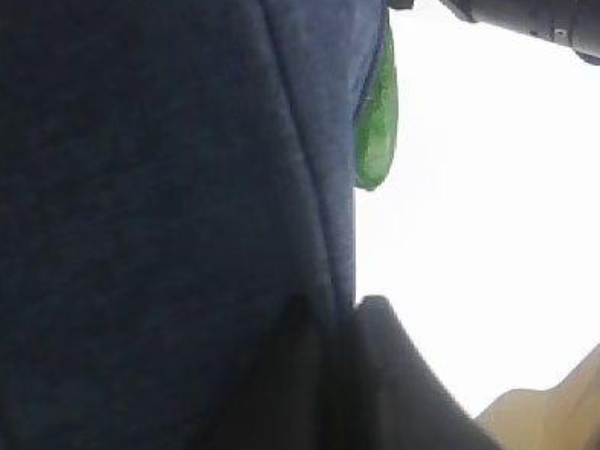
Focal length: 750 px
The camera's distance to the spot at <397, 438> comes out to 80 millimeters.
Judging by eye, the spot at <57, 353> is 111 millimeters from the camera.
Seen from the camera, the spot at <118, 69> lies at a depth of 101 millimeters.
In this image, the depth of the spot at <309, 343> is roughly 100 millimeters.
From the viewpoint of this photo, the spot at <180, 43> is 100 millimeters away.
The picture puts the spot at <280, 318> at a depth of 106 millimeters.
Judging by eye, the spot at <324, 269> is 106 millimeters from the camera.
